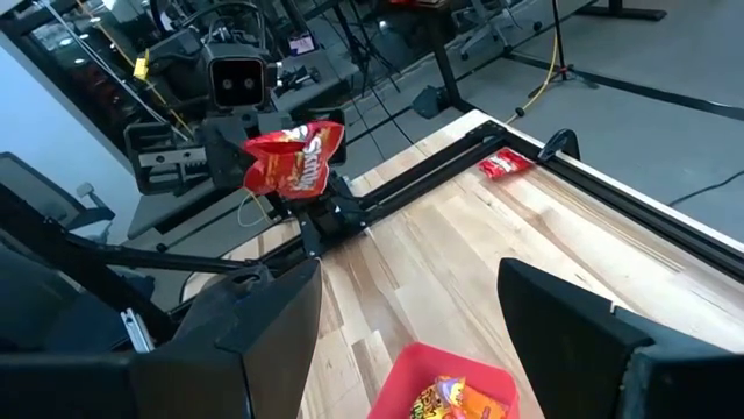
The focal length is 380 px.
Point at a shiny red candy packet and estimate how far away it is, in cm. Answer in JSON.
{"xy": [507, 162], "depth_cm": 67.5}
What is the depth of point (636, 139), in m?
1.81
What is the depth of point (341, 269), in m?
0.66
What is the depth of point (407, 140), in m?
2.69
